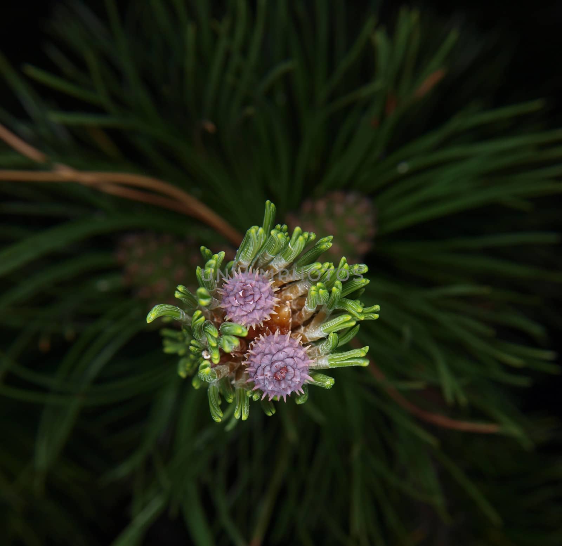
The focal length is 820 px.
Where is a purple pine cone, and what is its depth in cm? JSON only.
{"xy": [278, 365], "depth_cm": 8.9}
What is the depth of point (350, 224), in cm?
14.5
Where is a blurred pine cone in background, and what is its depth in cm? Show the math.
Location: (157, 264)
Edge pixels: (119, 263), (199, 264)
Span in pixels = √((199 − 119)² + (264 − 263)²) = 80 px
Physical span ≈ 1.5 cm
Depth = focal length × physical span ÷ span in pixels = 820 × 1.5 ÷ 80 = 15.4 cm
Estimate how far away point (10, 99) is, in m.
0.180
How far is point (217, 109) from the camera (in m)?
0.148
